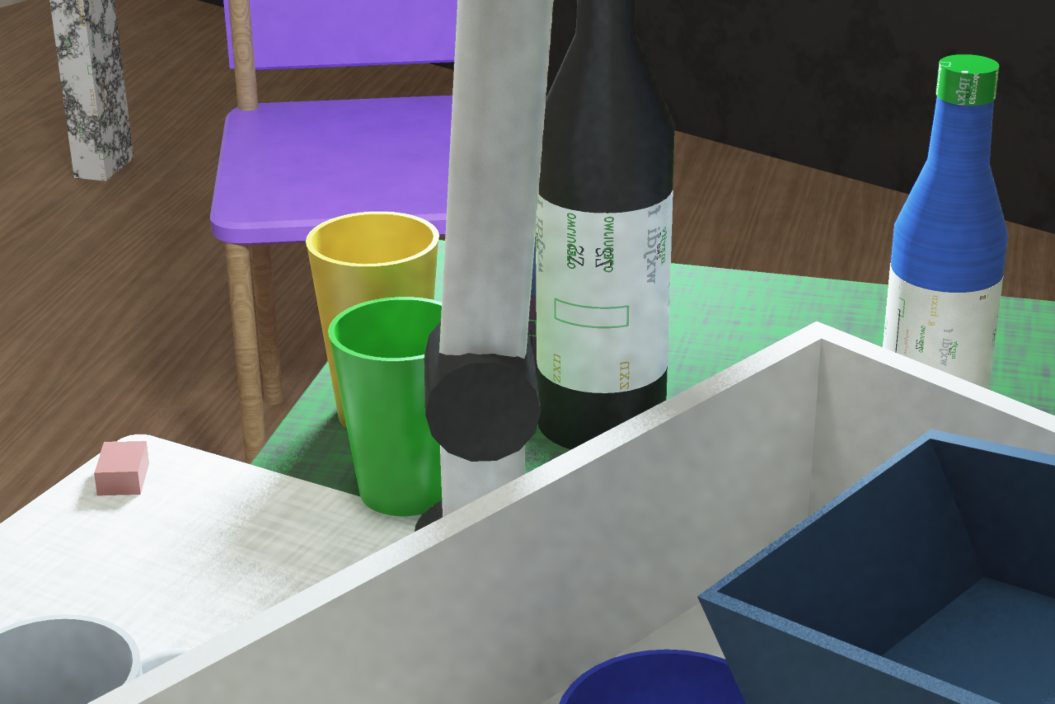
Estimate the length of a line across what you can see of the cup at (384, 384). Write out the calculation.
Real span: about 11.7 cm
Opposite edges: (384, 298), (384, 513)
Apparent span = 513 - 298 = 215 px
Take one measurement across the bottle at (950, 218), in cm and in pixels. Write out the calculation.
Real span: about 5.5 cm
Opposite edges: (900, 212), (1005, 225)
Apparent span = sqrt((1005 - 900)^2 + (225 - 212)^2) = 106 px
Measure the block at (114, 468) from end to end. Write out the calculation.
Real span: about 2.8 cm
Opposite edges: (96, 468), (147, 468)
Apparent span = 147 - 96 = 51 px
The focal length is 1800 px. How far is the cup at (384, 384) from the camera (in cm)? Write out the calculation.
Depth = focal length * real span / apparent span = 1800 * 11.7 / 215 = 98.0 cm
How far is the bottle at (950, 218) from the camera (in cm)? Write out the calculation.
Depth = focal length * real span / apparent span = 1800 * 5.5 / 106 = 93.4 cm
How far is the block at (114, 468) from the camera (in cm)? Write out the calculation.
Depth = focal length * real span / apparent span = 1800 * 2.8 / 51 = 98.8 cm
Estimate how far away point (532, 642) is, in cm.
80.9
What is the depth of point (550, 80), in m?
3.81
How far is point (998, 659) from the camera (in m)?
0.72
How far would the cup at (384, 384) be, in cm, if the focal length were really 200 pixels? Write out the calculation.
Depth = focal length * real span / apparent span = 200 * 11.7 / 215 = 10.9 cm
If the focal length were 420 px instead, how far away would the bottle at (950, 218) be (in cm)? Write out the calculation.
Depth = focal length * real span / apparent span = 420 * 5.5 / 106 = 21.8 cm
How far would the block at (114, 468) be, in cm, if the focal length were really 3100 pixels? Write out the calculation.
Depth = focal length * real span / apparent span = 3100 * 2.8 / 51 = 170.2 cm
